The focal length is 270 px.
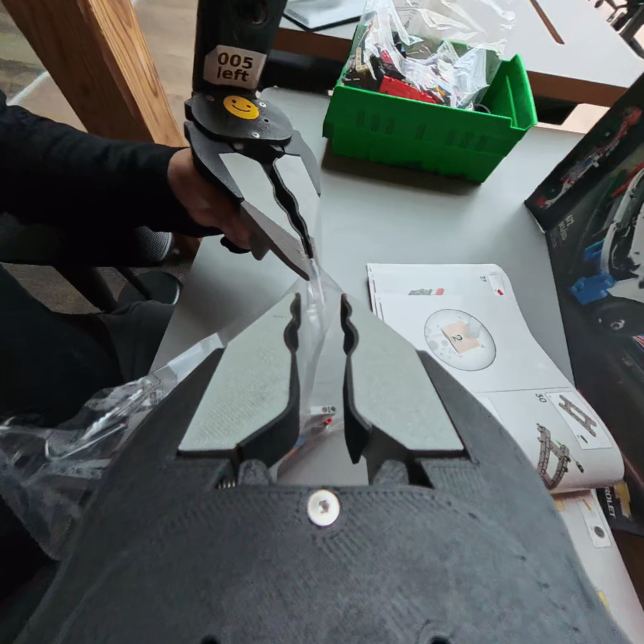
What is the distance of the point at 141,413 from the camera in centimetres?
26.8

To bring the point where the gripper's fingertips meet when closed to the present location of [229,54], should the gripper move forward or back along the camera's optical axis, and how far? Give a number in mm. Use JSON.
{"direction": "forward", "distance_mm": 26}

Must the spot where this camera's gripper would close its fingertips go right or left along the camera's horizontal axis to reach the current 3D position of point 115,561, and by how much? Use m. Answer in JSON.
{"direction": "left", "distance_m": 0.033}

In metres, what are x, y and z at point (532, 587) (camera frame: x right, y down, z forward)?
(0.032, 0.040, 0.041)

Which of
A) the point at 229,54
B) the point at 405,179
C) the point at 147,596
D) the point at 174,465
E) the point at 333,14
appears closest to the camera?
the point at 147,596

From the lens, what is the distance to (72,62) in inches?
23.85

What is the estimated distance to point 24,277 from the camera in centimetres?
108.4

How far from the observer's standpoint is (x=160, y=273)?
3.636 ft

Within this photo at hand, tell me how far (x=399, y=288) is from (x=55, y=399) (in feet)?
1.34

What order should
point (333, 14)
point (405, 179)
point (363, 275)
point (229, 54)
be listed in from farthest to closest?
point (333, 14) > point (405, 179) > point (363, 275) > point (229, 54)

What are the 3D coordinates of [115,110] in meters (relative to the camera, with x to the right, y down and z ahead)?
(-0.525, -0.537, 0.688)

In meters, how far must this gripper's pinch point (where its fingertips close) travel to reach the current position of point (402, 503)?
0.11

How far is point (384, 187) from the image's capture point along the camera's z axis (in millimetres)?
442

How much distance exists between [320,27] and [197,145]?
515 mm

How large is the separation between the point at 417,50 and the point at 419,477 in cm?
64.7

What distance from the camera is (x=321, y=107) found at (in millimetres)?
527

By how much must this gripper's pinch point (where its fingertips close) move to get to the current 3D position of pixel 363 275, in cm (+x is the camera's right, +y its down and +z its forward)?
(5.6, -4.8, 21.2)

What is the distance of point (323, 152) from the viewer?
1.541ft

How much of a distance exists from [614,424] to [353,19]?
75.7 centimetres

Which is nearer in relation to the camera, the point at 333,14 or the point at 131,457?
the point at 131,457

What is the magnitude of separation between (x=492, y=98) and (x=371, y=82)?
0.779ft

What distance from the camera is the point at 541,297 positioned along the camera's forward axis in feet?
1.21

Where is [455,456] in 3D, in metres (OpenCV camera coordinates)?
(0.031, 0.031, 0.063)

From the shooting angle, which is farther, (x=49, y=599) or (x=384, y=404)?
(x=384, y=404)

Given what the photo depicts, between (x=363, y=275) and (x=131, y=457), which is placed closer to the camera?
(x=131, y=457)

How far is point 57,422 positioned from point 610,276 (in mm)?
622

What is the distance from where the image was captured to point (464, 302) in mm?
354
